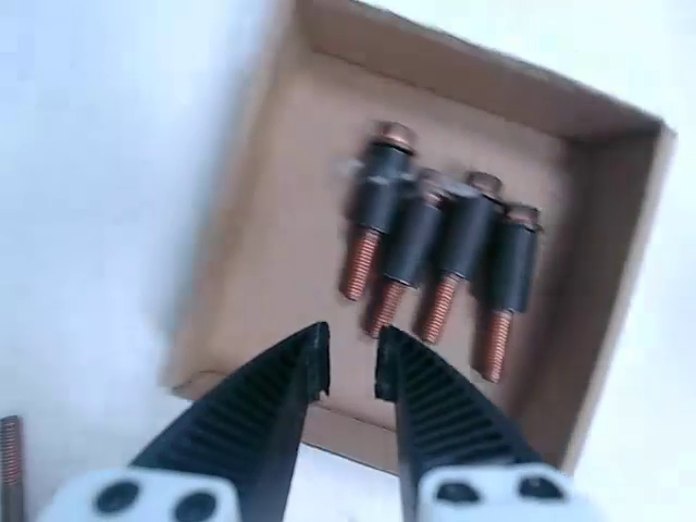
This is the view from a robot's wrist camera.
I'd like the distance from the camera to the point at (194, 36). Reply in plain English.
Somewhere near 21.0 cm.
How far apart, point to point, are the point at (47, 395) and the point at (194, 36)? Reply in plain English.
I get 16.5 cm.
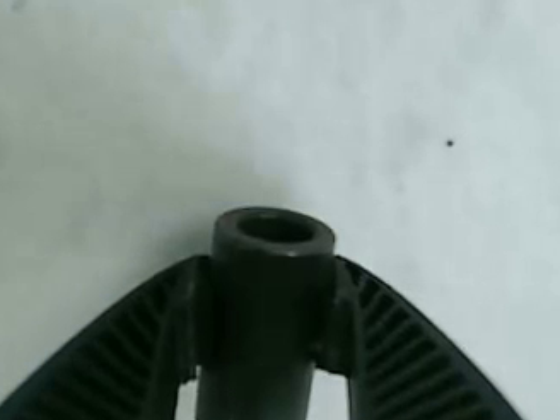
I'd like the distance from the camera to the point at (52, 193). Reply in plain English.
Somewhere near 13.0 cm.
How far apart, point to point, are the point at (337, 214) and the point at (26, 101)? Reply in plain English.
I get 5.4 cm.
